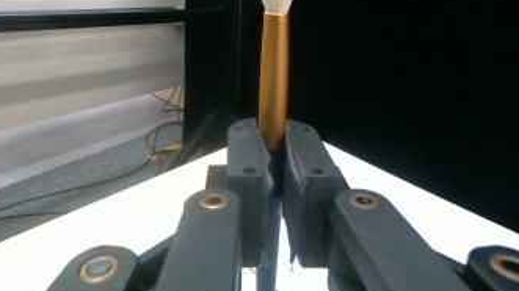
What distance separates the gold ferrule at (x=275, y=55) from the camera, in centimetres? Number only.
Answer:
9.2
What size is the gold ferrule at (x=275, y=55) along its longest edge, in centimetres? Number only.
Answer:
3.7
